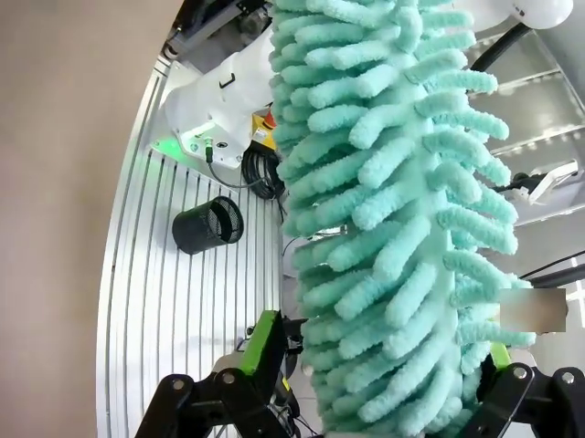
true distance the point at 229,286 to the point at 204,370 ... 18.0 centimetres.
nearest to cam (the point at 265,203|the point at 197,74) ... The point at 197,74.
camera-to-point at 558,107 distance ... 202.1 centimetres.
line length the point at 265,203 to the point at 197,74 ... 34.1 centimetres.
